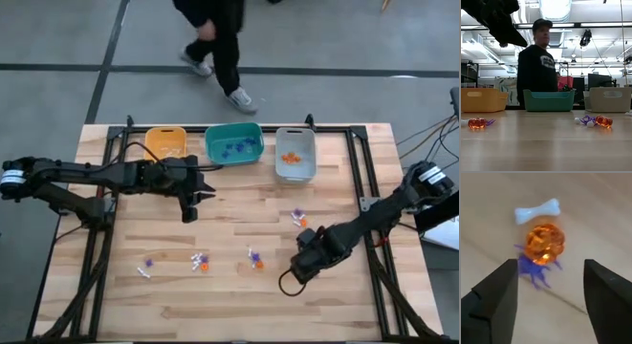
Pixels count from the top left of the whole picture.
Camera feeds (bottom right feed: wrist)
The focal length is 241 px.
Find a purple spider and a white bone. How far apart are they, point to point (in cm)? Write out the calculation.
Purple spider: pixel (534, 270), depth ≈ 15.0 cm
White bone: pixel (537, 211), depth ≈ 13.2 cm
Difference in the image plane ≈ 3.5 cm
Depth difference = 15.0 − 13.2 = 1.8 cm
Distance = √(difference in the image plane² + depth difference²) = √(3.5² + 1.8²) = 3.9 cm
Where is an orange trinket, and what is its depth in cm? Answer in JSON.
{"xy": [544, 242], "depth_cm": 13.2}
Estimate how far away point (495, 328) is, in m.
0.063
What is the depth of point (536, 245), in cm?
13.2
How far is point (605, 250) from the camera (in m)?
0.143
